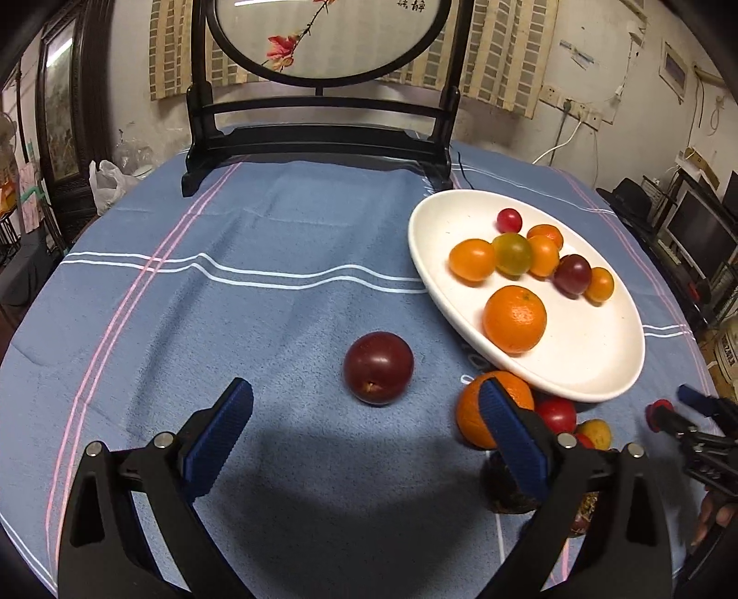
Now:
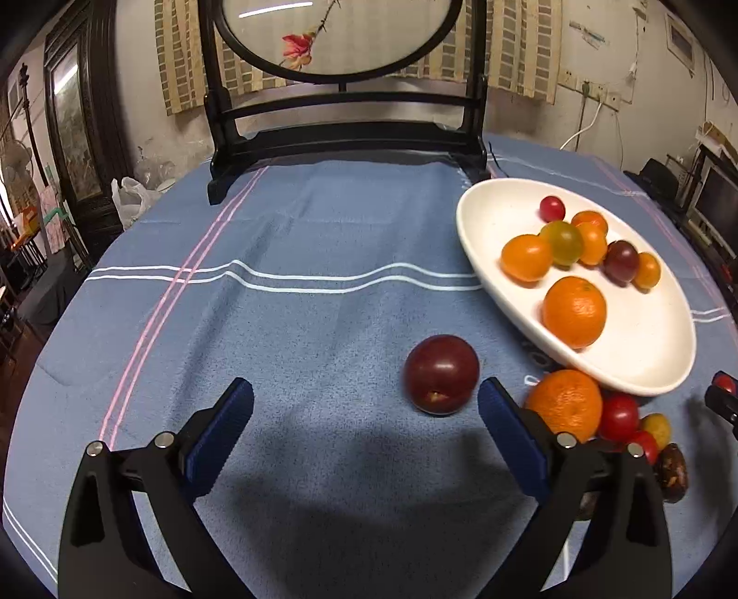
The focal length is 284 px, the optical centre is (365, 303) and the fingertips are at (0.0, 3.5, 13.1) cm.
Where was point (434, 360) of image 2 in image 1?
[371, 354]
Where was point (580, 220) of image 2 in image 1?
[534, 233]
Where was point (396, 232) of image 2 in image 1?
[353, 235]
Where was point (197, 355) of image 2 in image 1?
[162, 339]
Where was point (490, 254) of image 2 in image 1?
[439, 260]
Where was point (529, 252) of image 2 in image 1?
[474, 259]
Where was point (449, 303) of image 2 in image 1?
[395, 304]
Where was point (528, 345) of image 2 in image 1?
[467, 347]
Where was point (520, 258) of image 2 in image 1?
[466, 265]
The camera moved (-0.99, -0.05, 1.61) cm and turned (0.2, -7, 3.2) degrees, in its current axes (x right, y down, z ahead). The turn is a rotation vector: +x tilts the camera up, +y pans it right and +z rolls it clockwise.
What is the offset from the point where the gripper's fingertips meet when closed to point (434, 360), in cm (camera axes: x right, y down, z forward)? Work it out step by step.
Match in image 1: (371, 354)
Lens distortion: too large to triangulate
Depth by eye ≈ 12.3 cm
Right of the camera ≈ 3.1 cm
Down from the camera ≈ 2.6 cm
From the fingertips = (right, down, depth) − fingertips = (3.1, 2.6, 12.3) − (0.0, 3.5, 13.1) = (3.1, -0.9, -0.8) cm
Between the fingers? maybe
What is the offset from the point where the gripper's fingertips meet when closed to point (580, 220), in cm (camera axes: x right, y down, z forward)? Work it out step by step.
Match in image 1: (534, 233)
Lens distortion: too large to triangulate
Depth by eye ≈ 21.2 cm
Right of the camera ≈ 21.2 cm
Down from the camera ≈ -8.1 cm
From the fingertips = (right, down, depth) − fingertips = (21.2, -8.1, 21.2) − (0.0, 3.5, 13.1) = (21.2, -11.6, 8.1) cm
Between the fingers? no
